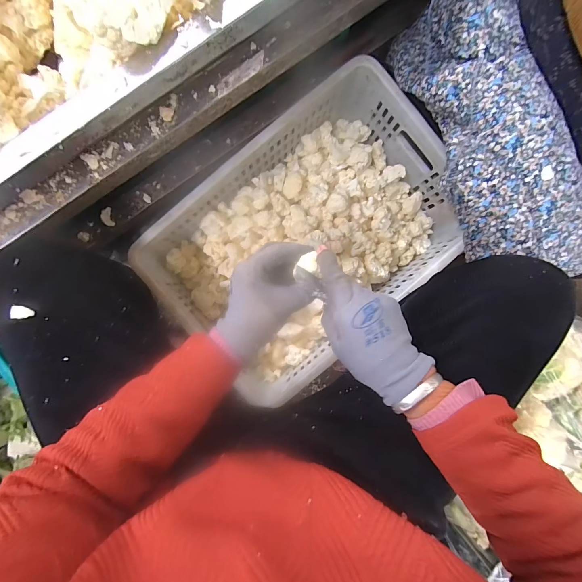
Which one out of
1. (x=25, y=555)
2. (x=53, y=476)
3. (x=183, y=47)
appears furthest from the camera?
(x=183, y=47)

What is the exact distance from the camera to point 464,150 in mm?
388

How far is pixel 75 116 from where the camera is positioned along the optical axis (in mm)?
294

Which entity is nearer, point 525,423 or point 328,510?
point 328,510

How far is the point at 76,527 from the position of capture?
0.654 ft

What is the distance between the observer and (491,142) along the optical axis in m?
0.38

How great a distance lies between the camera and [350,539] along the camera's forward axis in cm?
16.0

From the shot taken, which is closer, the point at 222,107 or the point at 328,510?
the point at 328,510

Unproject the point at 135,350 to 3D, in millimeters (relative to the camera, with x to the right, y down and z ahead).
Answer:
(-195, 75, 373)

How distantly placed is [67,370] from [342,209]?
1.513 feet

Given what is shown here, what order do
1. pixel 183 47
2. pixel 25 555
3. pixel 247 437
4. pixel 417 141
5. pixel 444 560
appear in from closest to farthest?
pixel 444 560 → pixel 25 555 → pixel 183 47 → pixel 247 437 → pixel 417 141

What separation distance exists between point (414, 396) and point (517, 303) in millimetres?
141

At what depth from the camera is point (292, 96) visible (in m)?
0.51

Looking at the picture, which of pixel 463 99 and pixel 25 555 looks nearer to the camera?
pixel 25 555

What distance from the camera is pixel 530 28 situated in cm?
37.0

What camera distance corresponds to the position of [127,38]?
271 mm

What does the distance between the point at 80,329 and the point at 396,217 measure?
0.56 meters

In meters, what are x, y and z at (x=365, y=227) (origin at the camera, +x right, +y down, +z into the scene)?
(0.146, -0.124, 0.583)

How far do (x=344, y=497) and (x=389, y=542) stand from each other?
0.03 metres

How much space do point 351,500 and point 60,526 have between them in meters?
0.19

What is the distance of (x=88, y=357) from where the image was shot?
340mm

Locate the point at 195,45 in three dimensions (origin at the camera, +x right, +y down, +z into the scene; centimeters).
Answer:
(-9.3, -24.1, 29.2)

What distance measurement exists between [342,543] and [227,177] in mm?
487
